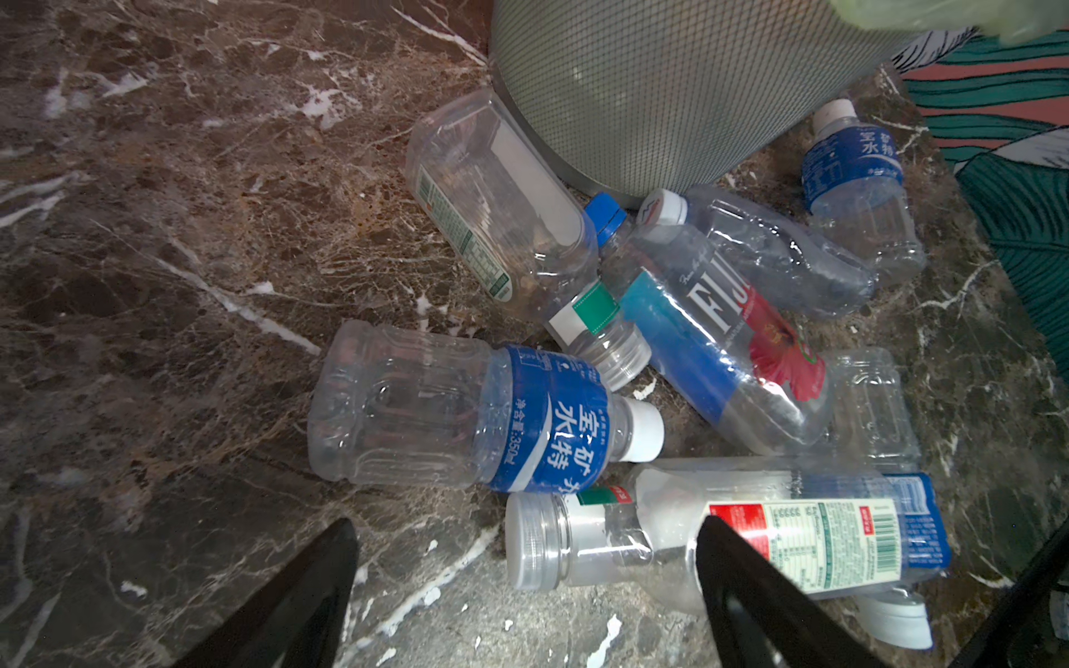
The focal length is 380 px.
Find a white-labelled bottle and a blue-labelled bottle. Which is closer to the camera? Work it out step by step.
White-labelled bottle: pixel (484, 186), depth ≈ 18.8 cm
Blue-labelled bottle: pixel (432, 409), depth ≈ 14.6 cm
Comparison: 14.6 < 18.8
Answer: blue-labelled bottle
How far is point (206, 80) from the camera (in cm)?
20.9
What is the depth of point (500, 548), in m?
0.197
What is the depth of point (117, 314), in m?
0.171
